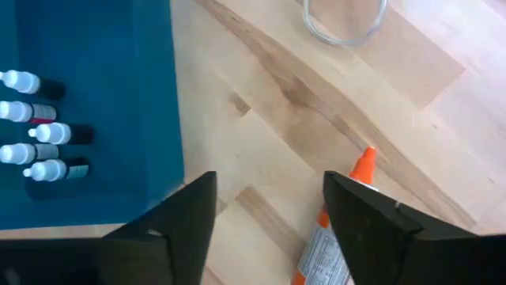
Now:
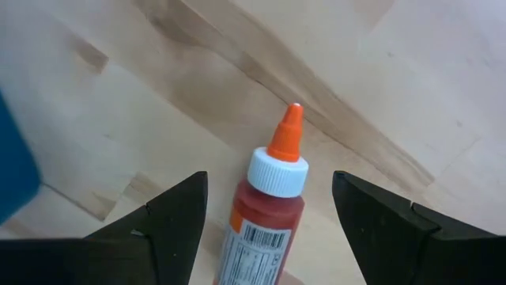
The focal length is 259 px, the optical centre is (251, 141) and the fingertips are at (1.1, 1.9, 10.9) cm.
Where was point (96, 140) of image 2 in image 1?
[227, 157]
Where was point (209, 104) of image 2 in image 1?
[309, 144]
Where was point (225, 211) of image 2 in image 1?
[307, 224]
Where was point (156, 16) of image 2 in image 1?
[286, 88]
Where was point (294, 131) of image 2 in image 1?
[370, 164]
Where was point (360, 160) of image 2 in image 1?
[414, 197]
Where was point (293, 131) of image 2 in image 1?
[369, 164]
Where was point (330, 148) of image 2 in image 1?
[391, 186]
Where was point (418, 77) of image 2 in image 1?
[456, 143]
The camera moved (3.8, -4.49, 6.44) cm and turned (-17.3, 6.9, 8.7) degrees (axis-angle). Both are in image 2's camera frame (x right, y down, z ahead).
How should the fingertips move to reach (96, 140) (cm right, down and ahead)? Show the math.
In image 1: (227, 157)
Lens distortion: small
With the camera's turn undone = (227, 157) rotated by (17.3, -6.9, -8.7) degrees = (191, 83)
Shift in x = 191 - 96 = 95 px
Pixels from centre = 191 - 251 = -60 px
Depth = (focal length · move right - pixels from centre · move ahead) / shift = (259 · 3.8 - (-60) · 6.44) / 95 = (984.2 - (-386.4)) / 95 = 1370.6 / 95 = 14.4 cm
Right of the camera ≈ -8.8 cm
Down from the camera ≈ -0.1 cm
Offset = (right, down, depth) - fingertips = (-8.8, -0.1, 14.4) - (1.1, 1.9, 10.9) = (-9.9, -2.0, 3.5) cm
Between the fingers? no
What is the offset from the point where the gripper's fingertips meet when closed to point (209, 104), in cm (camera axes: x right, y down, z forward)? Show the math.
In image 1: (309, 144)
Lens distortion: small
With the camera's turn undone = (309, 144) rotated by (17.3, -6.9, -8.7) degrees = (273, 58)
Shift in x = 273 - 209 = 64 px
Pixels from centre = 273 - 251 = 22 px
Depth = (focal length · move right - pixels from centre · move ahead) / shift = (259 · 3.8 - 22 · 6.44) / 64 = (984.2 - 141.68) / 64 = 842.52 / 64 = 13.2 cm
Right of the camera = (x - centre x) · depth / focal length = (209 - 251) · 13.2 / 259 = -2.1 cm
Down from the camera = (y - centre y) · depth / focal length = (104 - 141) · 13.2 / 259 = -1.9 cm
Offset = (right, down, depth) - fingertips = (-2.1, -1.9, 13.2) - (1.1, 1.9, 10.9) = (-3.2, -3.8, 2.3) cm
Between the fingers? no
